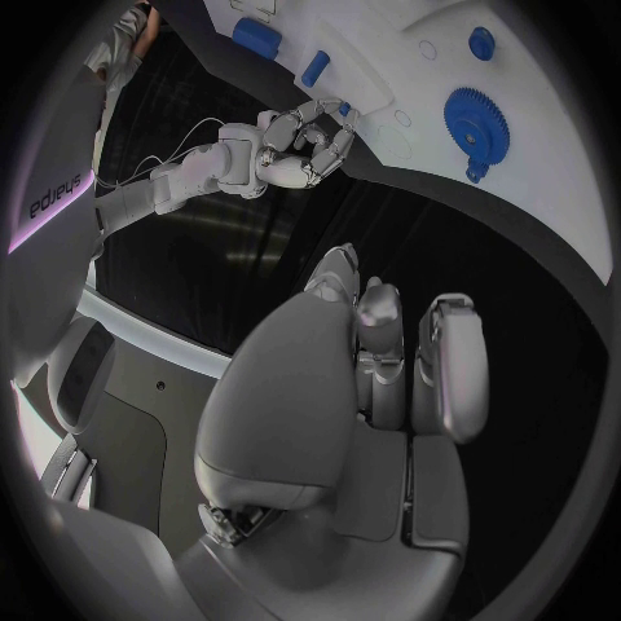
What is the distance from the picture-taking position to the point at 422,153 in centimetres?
17.2

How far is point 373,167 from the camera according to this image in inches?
13.35

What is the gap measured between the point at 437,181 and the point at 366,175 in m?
0.259

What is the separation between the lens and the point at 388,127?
0.179 metres

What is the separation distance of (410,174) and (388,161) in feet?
0.161

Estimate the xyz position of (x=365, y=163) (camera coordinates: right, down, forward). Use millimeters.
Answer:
(128, -287, 351)

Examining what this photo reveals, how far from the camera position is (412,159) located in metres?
0.205

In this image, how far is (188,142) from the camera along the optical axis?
0.547 meters

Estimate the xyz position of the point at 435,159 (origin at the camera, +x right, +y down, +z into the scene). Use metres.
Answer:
(0.161, -0.159, 0.160)

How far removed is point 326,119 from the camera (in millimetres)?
280

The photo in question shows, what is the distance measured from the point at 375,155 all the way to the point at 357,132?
0.056m

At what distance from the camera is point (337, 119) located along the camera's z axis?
235 millimetres

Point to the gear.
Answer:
(475, 119)

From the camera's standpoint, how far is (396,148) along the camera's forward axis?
0.690 feet
